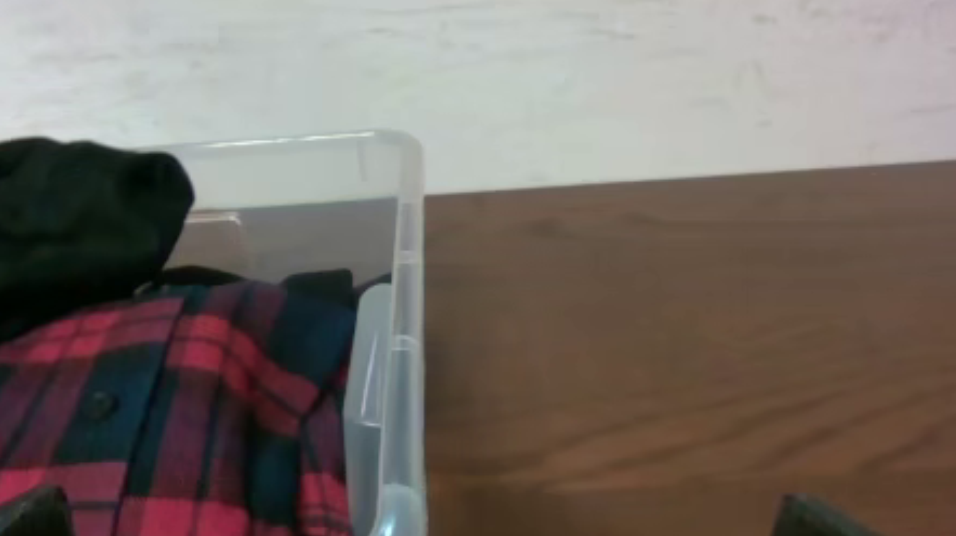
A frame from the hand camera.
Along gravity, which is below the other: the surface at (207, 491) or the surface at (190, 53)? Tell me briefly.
The surface at (207, 491) is lower.
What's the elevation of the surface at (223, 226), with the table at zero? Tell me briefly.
It's 93 millimeters up.
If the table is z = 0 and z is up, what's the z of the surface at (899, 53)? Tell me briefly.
It's 94 millimeters up.
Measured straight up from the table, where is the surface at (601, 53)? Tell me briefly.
It's 110 millimeters up.
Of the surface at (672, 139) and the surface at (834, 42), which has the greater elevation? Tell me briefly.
It's the surface at (834, 42).
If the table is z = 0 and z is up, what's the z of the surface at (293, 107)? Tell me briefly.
It's 86 millimeters up.
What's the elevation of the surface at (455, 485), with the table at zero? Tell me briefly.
It's 0 millimeters up.
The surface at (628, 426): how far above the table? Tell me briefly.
Its height is 0 millimeters.
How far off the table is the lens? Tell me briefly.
The camera is at 248 millimeters.
